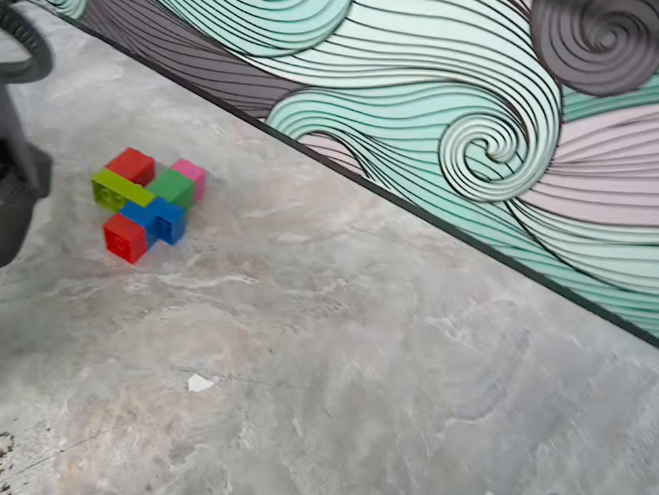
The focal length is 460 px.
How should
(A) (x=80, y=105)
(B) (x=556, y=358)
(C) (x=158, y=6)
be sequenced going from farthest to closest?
(C) (x=158, y=6) → (A) (x=80, y=105) → (B) (x=556, y=358)

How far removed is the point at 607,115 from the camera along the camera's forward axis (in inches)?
18.97

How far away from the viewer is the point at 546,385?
0.462 m

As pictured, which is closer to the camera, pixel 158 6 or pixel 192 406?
pixel 192 406

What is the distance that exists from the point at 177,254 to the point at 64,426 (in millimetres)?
178

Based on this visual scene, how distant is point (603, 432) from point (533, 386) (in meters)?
0.070

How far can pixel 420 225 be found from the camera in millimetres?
565

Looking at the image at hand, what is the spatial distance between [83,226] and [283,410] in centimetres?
26.0

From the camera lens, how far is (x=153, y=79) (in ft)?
2.026

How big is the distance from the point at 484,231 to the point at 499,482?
29.5cm

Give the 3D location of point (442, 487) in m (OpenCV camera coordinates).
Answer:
(0.089, 0.179, 0.368)

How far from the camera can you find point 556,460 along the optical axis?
0.412 meters

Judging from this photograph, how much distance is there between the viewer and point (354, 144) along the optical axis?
60.8 centimetres

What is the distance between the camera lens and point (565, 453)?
0.418m

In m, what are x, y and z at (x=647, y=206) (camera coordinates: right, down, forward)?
(0.329, -0.039, 0.508)

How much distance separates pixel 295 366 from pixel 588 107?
376mm

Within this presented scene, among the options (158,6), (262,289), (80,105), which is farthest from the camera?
(158,6)

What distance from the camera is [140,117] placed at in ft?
1.844

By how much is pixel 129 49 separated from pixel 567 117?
1.957ft

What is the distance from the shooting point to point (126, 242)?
0.406 metres

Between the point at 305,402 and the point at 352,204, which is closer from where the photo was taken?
the point at 305,402

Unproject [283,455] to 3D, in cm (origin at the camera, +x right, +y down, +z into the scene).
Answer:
(-3.6, 15.2, 34.9)

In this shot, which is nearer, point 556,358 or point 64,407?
point 64,407
